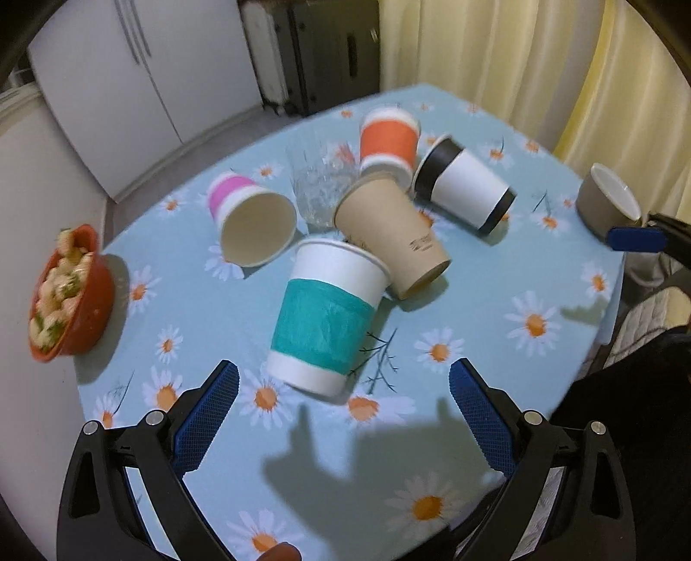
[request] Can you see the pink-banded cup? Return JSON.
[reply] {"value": true}
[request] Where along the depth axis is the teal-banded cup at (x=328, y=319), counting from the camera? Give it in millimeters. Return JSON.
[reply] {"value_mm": 149}
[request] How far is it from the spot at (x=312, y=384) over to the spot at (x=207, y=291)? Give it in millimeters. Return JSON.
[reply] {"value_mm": 152}
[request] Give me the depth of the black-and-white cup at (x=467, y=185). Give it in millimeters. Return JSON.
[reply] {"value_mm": 207}
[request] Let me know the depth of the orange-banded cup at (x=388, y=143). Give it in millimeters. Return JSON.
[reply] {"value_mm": 231}
